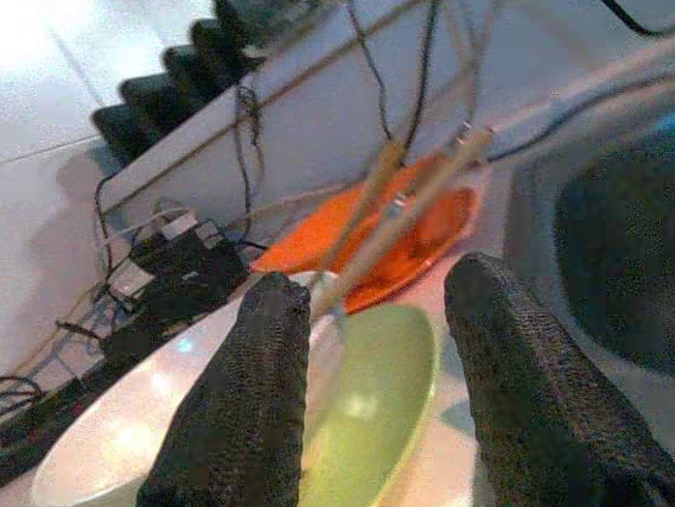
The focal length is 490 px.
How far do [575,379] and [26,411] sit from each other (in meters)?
0.580

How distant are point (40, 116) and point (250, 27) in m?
0.388

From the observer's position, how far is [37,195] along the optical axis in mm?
717

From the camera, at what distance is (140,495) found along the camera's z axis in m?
0.061

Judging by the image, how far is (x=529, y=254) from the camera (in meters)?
0.312

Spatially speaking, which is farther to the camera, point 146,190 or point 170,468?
point 146,190

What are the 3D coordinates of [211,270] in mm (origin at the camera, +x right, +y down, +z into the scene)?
(-168, 22, 643)

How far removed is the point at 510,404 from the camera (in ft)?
0.227

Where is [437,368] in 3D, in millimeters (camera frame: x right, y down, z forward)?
(49, 57, 235)

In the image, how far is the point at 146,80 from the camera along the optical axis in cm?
72.6

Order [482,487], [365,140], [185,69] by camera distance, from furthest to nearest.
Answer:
1. [185,69]
2. [365,140]
3. [482,487]

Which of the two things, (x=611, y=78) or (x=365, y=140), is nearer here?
(x=611, y=78)

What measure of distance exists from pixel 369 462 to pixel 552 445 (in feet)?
0.494

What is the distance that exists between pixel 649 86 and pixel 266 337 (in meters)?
0.508

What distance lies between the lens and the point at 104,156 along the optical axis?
32.39 inches

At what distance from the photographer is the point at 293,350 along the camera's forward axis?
8.3cm

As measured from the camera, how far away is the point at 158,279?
63.8 centimetres
